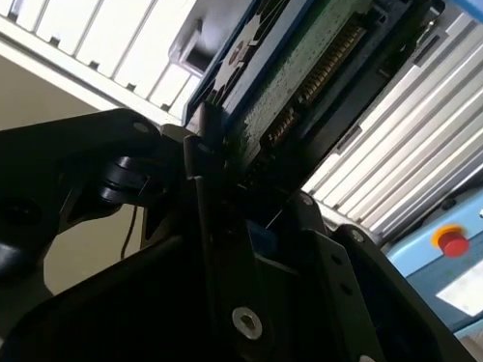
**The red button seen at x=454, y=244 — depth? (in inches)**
The range from the camera to the red button seen at x=454, y=244 is 16.6 inches.

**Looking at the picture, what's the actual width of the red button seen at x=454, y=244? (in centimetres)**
To grasp the red button seen at x=454, y=244, the gripper must open about 2.7 centimetres.

